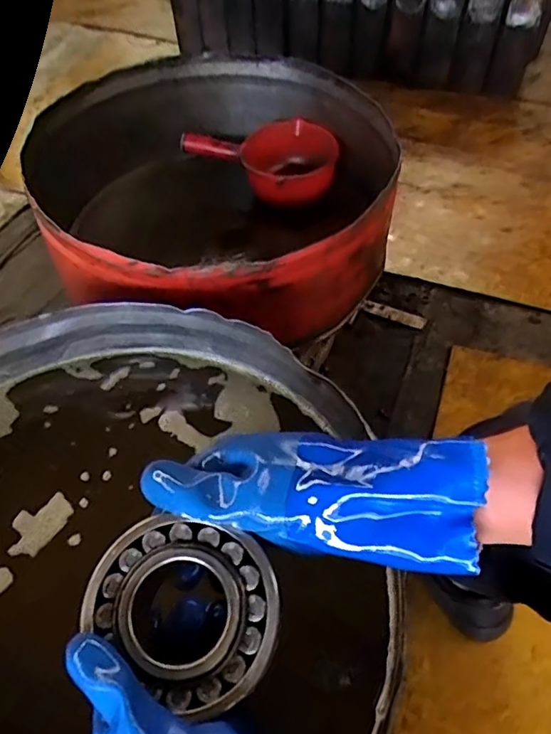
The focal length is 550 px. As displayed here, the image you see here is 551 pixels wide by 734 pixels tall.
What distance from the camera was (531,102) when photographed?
119.2 centimetres

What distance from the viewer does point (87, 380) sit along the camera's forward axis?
25.81 inches

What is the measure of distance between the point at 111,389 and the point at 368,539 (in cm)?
41.5

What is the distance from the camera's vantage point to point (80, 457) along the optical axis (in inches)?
23.34

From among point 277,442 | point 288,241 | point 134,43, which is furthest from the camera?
point 134,43

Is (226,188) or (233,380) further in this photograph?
(226,188)

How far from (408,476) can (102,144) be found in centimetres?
85.0

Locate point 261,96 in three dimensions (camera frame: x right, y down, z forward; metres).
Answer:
(-0.025, -0.495, 1.003)

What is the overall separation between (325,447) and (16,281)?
950 millimetres

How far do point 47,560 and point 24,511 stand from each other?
0.204 ft

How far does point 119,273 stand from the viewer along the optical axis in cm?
67.0

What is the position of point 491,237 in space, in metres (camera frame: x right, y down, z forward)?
(0.426, -0.255, 1.082)

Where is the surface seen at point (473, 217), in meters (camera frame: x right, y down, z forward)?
(0.398, -0.301, 1.106)

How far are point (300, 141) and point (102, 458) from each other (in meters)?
0.683

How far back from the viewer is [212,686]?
0.981 ft

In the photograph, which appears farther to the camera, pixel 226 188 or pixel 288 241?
pixel 226 188

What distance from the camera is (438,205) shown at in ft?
3.744

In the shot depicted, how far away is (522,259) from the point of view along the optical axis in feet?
3.481

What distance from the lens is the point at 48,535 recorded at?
540 millimetres

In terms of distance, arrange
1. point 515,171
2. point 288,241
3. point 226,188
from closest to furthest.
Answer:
point 288,241
point 226,188
point 515,171

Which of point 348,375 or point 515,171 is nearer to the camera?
point 348,375

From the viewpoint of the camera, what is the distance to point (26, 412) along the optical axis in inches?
24.69

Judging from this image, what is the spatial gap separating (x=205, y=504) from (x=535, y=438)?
0.199m
